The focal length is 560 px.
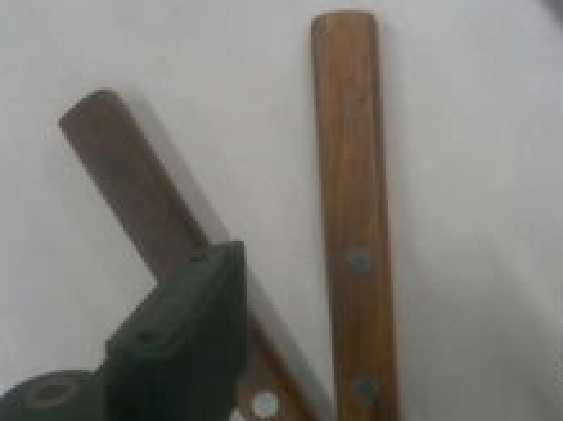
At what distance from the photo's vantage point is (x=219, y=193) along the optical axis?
0.480 ft

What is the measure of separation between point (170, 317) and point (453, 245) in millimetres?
78

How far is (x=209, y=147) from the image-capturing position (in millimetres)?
149

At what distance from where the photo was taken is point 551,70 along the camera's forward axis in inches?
5.13

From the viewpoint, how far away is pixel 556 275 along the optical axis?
12.2cm

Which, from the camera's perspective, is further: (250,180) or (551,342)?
(250,180)

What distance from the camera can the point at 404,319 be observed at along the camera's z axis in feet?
0.424

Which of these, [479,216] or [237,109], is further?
[237,109]

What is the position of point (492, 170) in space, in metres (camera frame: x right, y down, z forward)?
(0.051, -0.010, 0.130)

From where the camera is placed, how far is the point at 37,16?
0.169m

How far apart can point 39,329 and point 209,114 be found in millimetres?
71

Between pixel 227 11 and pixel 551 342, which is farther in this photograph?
pixel 227 11

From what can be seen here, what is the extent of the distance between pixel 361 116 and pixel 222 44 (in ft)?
0.153

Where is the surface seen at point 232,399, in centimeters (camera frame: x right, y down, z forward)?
(-0.8, 3.1, 9.1)

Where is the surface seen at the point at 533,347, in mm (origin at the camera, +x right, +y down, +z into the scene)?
(58, 32, 121)

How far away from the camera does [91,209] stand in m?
0.155

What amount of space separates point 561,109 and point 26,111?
5.54 inches

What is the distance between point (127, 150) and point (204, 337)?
7.9 cm

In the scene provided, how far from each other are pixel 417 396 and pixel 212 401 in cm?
6.3

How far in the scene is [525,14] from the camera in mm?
134

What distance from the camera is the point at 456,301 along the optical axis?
0.127 meters
